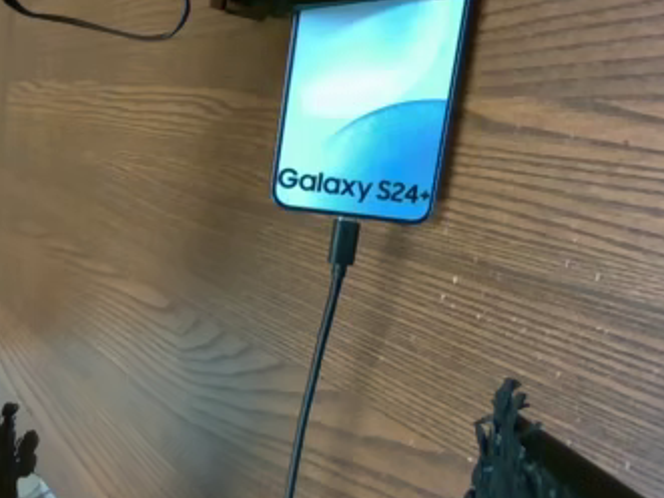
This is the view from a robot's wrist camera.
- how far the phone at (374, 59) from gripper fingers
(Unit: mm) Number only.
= 234
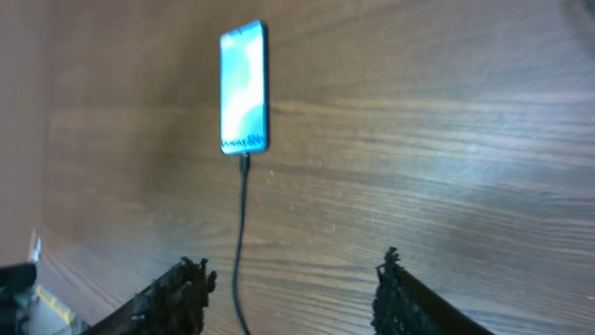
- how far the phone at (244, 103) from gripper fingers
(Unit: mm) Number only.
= 311
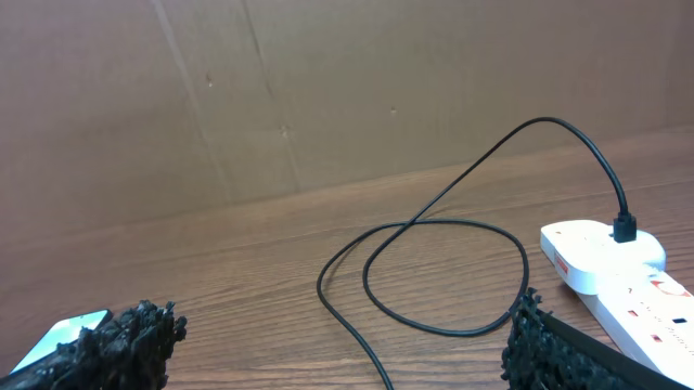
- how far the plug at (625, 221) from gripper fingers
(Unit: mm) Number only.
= 276
